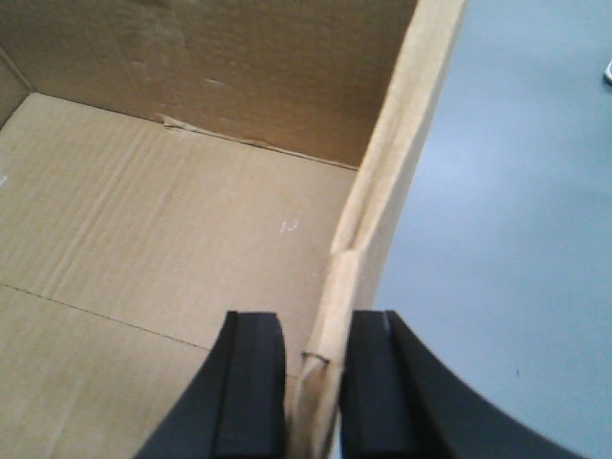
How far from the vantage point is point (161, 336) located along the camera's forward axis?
283 millimetres

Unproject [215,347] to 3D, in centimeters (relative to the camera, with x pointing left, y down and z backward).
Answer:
(1.8, 2.6, -9.3)

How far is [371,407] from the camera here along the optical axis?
7.9 centimetres

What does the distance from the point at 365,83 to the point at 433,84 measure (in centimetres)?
14.1

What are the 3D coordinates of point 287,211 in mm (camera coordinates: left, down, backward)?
(12, -1, -317)

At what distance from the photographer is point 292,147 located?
0.33 meters

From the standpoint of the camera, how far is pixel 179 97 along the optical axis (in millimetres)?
316

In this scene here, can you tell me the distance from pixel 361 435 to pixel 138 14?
0.26m

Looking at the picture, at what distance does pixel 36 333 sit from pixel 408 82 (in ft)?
0.96

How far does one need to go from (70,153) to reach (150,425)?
0.660ft

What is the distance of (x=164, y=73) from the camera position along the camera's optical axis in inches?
11.65

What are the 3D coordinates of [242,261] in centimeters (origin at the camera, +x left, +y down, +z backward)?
(4.1, 3.1, -30.3)

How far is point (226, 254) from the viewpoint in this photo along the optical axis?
0.31 m

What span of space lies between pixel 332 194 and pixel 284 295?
77 mm

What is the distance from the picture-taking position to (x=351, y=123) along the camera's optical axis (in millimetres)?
286

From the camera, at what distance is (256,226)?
0.32 m

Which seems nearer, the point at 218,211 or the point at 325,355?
the point at 325,355

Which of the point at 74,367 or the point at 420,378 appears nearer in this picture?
the point at 420,378

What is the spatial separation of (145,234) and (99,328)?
0.07 metres

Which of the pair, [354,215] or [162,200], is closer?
[354,215]

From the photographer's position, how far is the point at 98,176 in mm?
339
